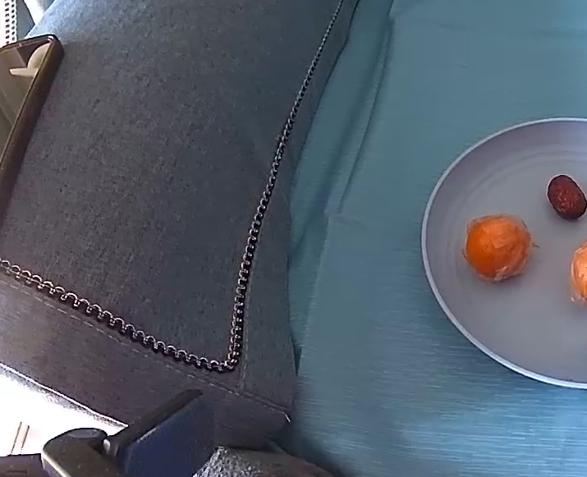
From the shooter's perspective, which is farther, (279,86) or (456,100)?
(456,100)

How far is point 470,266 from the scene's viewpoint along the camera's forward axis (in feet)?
1.147

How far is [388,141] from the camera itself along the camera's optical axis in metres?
0.430

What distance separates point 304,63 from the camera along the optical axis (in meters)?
0.447

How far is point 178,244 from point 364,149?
0.585 feet

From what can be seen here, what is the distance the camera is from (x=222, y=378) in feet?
0.958

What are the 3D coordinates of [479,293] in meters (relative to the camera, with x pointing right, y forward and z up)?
(0.106, 0.341, -0.032)

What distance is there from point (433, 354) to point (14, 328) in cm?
22.1

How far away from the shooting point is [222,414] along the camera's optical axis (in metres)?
0.289

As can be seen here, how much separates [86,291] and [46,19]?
0.711 ft

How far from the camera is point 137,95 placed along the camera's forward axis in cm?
31.6

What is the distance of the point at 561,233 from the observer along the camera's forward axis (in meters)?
0.352

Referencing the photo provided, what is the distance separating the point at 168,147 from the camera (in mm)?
313

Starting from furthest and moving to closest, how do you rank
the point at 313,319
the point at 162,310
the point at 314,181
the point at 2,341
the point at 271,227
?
the point at 314,181 > the point at 271,227 > the point at 313,319 > the point at 162,310 > the point at 2,341

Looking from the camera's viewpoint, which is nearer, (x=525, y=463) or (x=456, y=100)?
(x=525, y=463)

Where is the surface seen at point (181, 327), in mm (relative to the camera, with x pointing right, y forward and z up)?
(-55, 292, -43)

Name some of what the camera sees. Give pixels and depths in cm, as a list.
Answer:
- armrest [172,95]: 32.6 cm
- pale plate [525,324]: 32.6 cm

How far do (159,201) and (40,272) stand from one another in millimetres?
71
